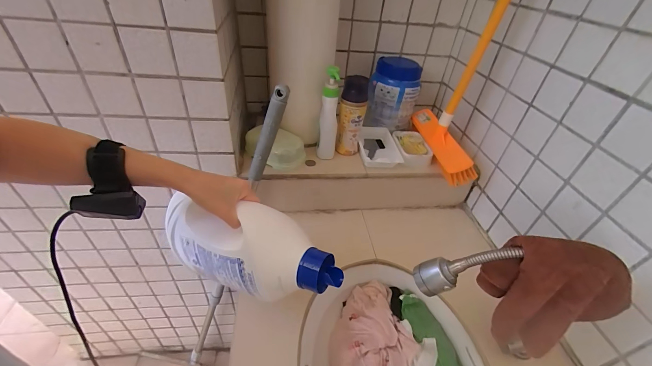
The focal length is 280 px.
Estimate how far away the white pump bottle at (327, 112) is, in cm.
66.0
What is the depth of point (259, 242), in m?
0.391
